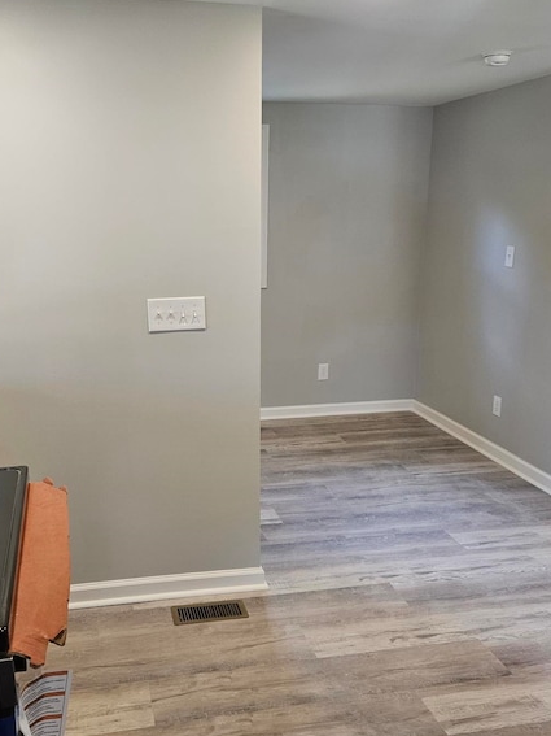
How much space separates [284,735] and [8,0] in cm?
247

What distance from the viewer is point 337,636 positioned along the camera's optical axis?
2624 mm

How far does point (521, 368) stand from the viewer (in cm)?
429

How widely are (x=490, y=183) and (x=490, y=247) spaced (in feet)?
1.29

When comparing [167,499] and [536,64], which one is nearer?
[167,499]

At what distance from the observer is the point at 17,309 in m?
2.48

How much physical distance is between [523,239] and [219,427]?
8.00 feet

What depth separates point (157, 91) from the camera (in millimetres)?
2468

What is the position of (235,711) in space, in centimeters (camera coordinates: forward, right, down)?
(219, -13, 109)

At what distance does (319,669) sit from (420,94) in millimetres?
3600

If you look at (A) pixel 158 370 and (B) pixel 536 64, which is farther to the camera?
(B) pixel 536 64

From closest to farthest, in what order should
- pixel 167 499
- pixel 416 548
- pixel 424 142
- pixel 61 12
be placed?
1. pixel 61 12
2. pixel 167 499
3. pixel 416 548
4. pixel 424 142

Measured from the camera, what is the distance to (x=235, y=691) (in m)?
2.29

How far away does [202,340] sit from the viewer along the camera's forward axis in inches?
106

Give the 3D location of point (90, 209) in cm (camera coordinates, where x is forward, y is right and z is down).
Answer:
(248, -66, -56)

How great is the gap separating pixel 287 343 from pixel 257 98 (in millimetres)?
2769

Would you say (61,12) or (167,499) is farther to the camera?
(167,499)

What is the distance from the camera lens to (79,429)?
2.62 metres

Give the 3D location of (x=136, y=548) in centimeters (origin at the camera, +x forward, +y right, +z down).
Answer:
(278, -56, 73)

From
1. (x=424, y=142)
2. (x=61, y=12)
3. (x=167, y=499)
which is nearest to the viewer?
(x=61, y=12)

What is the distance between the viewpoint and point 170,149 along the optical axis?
8.26 feet

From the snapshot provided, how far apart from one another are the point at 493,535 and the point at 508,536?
0.07 meters

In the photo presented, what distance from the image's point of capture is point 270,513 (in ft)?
12.2
